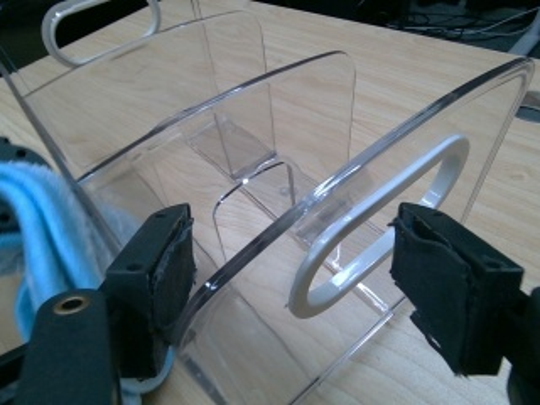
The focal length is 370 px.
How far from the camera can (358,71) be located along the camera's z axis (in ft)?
1.285

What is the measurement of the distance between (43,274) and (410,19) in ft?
7.013

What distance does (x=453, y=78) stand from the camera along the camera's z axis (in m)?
0.367

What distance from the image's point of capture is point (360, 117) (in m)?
0.340

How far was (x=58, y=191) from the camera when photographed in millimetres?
119

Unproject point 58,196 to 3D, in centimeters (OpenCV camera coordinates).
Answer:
(-6.9, -0.2, 11.8)

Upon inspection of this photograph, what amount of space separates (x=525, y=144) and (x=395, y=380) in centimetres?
22.4

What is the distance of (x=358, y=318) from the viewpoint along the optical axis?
212mm

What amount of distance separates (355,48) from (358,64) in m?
0.038

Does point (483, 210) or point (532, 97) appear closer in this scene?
point (483, 210)

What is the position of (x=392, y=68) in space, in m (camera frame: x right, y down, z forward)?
(0.129, -0.142, 0.389)

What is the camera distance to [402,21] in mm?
1653

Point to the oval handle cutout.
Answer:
[378,228]

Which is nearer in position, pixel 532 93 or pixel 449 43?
pixel 532 93

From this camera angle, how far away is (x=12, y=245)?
12.3 centimetres

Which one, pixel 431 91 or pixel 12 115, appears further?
pixel 12 115

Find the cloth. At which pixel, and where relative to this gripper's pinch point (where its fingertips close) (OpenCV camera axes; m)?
(44, 233), offset (-0.075, 0.003, -0.002)

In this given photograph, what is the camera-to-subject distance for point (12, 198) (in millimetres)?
115

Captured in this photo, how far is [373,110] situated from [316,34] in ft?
0.570
